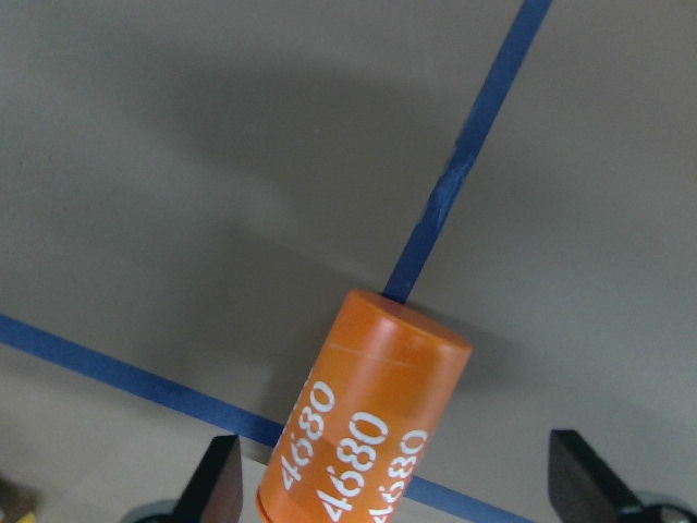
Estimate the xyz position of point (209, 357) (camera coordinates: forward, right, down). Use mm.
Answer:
(190, -53, 36)

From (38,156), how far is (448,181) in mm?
147

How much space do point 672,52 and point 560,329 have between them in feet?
0.389

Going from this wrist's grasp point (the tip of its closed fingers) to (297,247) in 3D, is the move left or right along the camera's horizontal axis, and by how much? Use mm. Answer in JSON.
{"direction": "left", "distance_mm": 33}

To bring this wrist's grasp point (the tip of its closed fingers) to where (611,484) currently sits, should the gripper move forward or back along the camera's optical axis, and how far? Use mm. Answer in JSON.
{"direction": "back", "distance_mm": 46}

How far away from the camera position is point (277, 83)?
18.1cm

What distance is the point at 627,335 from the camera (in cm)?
21.3

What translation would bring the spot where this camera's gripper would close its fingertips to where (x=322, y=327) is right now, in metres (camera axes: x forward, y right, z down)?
(0.034, -0.023, -0.033)

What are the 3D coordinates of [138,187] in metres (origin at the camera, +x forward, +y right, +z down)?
(0.180, -0.076, -0.027)

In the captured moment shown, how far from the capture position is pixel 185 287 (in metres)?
0.186

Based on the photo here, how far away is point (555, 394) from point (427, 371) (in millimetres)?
86

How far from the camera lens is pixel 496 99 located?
0.192 metres

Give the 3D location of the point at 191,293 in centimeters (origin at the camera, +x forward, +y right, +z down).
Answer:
(18.6, -5.9, 1.1)

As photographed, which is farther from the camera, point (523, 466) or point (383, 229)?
point (523, 466)

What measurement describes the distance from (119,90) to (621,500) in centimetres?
19.0

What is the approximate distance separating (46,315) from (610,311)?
0.219 m

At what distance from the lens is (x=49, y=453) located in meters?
0.187

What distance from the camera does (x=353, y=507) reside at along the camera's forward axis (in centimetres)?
15.5

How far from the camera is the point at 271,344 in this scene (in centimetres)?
19.3

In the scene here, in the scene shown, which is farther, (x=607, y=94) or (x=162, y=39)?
(x=607, y=94)

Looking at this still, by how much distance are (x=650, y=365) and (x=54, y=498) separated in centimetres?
24.5

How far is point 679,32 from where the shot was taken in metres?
0.199

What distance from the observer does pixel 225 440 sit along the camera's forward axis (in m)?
0.141

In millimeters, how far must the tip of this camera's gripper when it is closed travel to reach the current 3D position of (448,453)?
59
